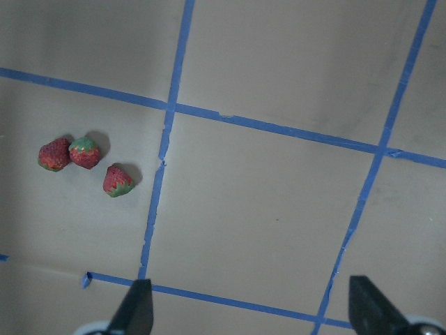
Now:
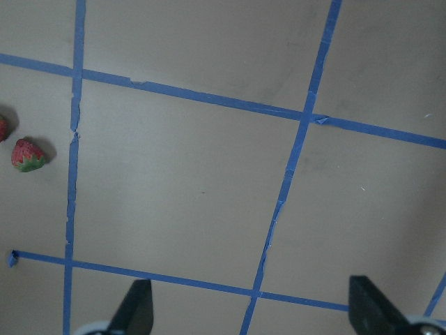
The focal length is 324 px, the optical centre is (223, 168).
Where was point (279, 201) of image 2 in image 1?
[350, 229]
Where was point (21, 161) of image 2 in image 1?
[114, 187]
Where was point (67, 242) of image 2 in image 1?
[142, 265]
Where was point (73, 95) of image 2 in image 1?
[165, 126]
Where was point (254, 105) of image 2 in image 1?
[332, 138]
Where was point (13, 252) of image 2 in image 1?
[87, 273]
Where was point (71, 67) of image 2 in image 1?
[166, 101]
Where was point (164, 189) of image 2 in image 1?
[241, 216]
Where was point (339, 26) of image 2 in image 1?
[416, 70]
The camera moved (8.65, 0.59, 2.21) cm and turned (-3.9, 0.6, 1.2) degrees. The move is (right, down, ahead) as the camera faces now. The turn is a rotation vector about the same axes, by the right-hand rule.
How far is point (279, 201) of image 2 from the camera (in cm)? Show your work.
Match in image 1: (350, 229)
Lens distortion: small
With the camera's turn undone = (350, 229) rotated by (3.9, -0.6, -1.2) degrees = (346, 204)
Shift in x = 346 - 279 = 67 px
Pixels from centre = 346 - 223 = 123 px
Depth = (focal length * move right - pixels from centre * move ahead) / shift = (324 * 8.65 - 123 * 2.21) / 67 = (2802.6 - 271.83) / 67 = 2530.77 / 67 = 37.8 cm
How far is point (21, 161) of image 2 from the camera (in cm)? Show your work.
Match in image 1: (114, 187)
Lens distortion: small
With the camera's turn undone = (114, 187) rotated by (3.9, -0.6, -1.2) degrees = (111, 167)
Shift in x = 111 - 21 = 90 px
Pixels from centre = 111 - 223 = -112 px
Depth = (focal length * move right - pixels from centre * move ahead) / shift = (324 * 8.65 - (-112) * 2.21) / 90 = (2802.6 - (-247.52)) / 90 = 3050.12 / 90 = 33.9 cm
